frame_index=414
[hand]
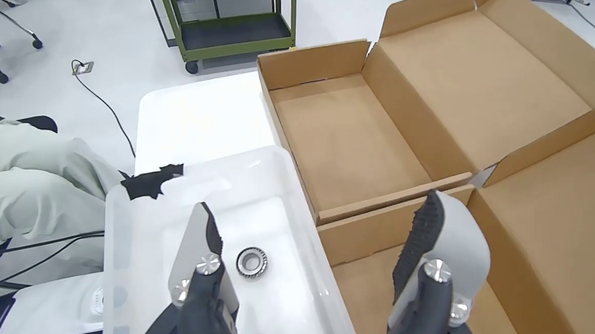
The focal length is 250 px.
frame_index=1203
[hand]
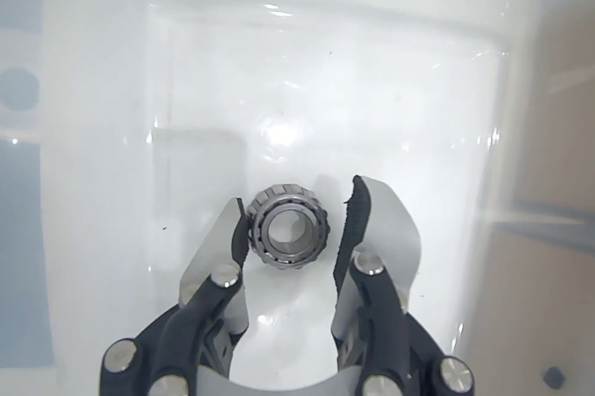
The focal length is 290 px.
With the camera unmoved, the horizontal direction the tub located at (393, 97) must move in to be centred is left.
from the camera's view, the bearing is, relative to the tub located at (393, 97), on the left.
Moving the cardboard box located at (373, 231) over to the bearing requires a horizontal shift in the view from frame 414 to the left.
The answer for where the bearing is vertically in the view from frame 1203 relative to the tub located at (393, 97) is down.
